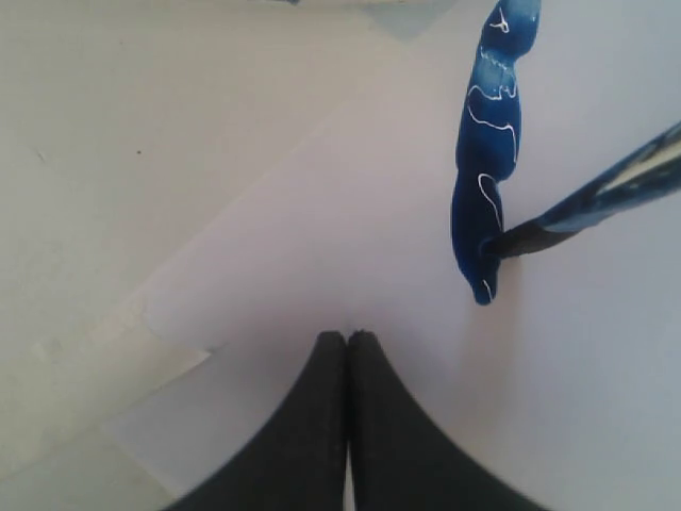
1. For this image, determine the depth of the paper seen at x=351, y=203.
Maybe 149 millimeters.
2. Please tell me the depth of pixel x=665, y=374 as seen from the camera.
It's roughly 172 millimeters from the lens.
3. How far off is pixel x=585, y=317 from whoever took this picture?
167 millimeters or so.
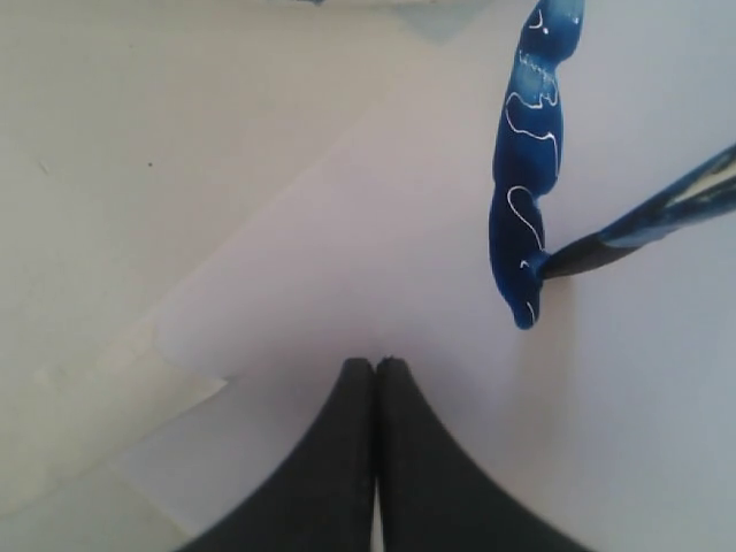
4. For this image, determine the depth of the paper seen at x=391, y=230.
Maybe 149 millimeters.
5. Please tell me the depth of pixel x=613, y=69 as seen from the camera.
It's roughly 195 millimeters from the lens.
6. How far off is pixel x=551, y=193 from whoever took this picture?
171 millimeters or so.
